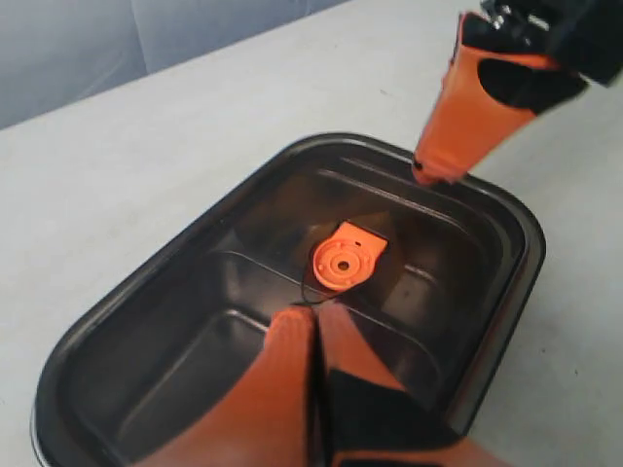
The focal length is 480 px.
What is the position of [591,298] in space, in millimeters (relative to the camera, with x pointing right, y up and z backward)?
(183, -56, -315)

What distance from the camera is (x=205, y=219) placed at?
26.3cm

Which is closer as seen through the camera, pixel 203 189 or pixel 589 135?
pixel 203 189

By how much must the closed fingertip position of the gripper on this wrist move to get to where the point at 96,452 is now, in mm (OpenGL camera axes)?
(-86, -63, -71)

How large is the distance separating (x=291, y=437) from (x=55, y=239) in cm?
32.8

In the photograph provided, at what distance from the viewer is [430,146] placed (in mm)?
231

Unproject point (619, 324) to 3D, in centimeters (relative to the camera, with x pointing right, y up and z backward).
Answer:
(19.3, -7.0, -30.1)

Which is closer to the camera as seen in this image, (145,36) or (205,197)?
(205,197)

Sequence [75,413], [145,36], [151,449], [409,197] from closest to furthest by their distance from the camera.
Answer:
[75,413]
[151,449]
[409,197]
[145,36]

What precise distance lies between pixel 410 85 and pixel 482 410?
13.92 inches

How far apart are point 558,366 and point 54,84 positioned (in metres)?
0.542

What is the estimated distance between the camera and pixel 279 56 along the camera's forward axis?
1.826 ft

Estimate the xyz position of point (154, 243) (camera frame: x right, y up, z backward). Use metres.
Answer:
(-0.111, -0.023, -0.342)

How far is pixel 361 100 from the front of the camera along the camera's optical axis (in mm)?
492

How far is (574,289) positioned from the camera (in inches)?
12.62

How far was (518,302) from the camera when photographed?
0.219 meters

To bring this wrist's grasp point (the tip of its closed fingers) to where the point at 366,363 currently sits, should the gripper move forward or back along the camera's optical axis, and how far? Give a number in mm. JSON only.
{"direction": "back", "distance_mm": 33}

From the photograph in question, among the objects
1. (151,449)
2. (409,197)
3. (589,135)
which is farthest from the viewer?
(589,135)

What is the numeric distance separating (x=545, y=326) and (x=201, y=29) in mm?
523

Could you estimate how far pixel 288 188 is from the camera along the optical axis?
0.982 ft

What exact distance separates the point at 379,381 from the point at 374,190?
21.8cm

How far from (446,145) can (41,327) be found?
0.255 m

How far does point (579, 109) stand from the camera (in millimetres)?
485

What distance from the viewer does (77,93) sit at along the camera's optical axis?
21.72 inches

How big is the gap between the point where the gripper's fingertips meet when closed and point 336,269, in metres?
0.123

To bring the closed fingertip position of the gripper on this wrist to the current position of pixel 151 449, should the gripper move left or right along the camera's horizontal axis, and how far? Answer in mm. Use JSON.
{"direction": "left", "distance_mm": 80}

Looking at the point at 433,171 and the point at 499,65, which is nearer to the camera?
the point at 499,65
